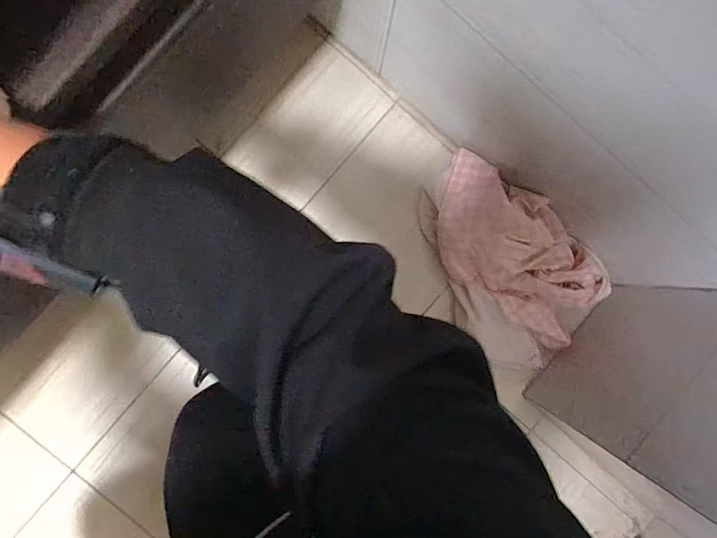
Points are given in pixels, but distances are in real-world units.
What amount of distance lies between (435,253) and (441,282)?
5.6 cm

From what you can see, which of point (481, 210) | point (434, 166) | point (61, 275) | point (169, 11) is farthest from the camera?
point (434, 166)

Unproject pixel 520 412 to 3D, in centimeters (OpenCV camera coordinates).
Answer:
(30.3, 26.9, 75.1)

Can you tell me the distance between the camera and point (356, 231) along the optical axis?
2.447 feet

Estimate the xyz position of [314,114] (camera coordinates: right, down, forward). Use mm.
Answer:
(-81, -284, 739)

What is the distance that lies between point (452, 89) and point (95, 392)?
2.808 ft

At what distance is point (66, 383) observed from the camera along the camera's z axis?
73.0 centimetres

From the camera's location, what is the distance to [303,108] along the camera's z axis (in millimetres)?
737

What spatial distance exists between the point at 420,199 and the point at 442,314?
0.708 ft

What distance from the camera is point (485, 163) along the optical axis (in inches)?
27.36

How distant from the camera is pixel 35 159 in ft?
0.738

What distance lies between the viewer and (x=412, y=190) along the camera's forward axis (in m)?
0.743

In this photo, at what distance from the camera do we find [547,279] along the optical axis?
2.257ft

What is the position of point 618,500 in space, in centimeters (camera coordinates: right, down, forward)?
(49.6, 44.1, 76.5)

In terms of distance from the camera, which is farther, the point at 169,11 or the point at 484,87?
the point at 484,87

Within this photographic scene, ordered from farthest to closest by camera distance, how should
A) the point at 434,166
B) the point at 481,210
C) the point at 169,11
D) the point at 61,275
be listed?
the point at 434,166 → the point at 481,210 → the point at 169,11 → the point at 61,275

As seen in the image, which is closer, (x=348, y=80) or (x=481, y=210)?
(x=481, y=210)

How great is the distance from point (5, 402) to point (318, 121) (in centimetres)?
75.9

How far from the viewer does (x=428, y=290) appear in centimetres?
74.3

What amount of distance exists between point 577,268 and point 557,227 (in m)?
0.080

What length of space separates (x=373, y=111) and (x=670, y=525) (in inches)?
35.49

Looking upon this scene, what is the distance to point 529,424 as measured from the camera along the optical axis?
75.5 cm
